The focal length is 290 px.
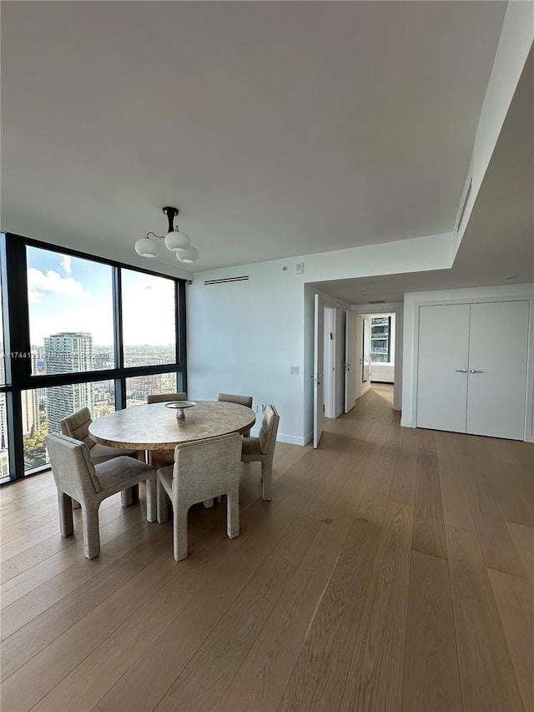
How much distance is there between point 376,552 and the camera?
6.59 feet

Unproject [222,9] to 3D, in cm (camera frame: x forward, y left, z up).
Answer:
(104, 16, 125)

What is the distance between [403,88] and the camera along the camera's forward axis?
137cm

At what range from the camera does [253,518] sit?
2.40m

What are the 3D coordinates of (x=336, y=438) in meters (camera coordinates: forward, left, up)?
(4.45, -1.07, -1.27)

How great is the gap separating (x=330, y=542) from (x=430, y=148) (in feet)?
8.91

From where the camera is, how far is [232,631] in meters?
1.46

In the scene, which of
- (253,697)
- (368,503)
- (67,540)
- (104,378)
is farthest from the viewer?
(104,378)

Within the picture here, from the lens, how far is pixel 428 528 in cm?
225

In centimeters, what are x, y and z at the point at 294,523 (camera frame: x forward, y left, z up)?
(233, -22, -135)

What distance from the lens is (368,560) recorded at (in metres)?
1.94

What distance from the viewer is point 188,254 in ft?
8.04

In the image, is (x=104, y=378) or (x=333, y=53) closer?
(x=333, y=53)

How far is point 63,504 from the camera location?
2.15 metres

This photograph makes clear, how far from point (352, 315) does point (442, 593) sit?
5603 millimetres

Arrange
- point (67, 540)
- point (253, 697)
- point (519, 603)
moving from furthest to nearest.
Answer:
point (67, 540) > point (519, 603) > point (253, 697)

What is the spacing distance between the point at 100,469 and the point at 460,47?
3112 millimetres

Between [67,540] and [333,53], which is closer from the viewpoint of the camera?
[333,53]

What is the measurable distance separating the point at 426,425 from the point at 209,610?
4.40 m

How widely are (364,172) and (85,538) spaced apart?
3.17 metres

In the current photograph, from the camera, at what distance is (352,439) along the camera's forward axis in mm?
4398

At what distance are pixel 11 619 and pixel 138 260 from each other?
3785 millimetres

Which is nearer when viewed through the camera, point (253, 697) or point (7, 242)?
point (253, 697)
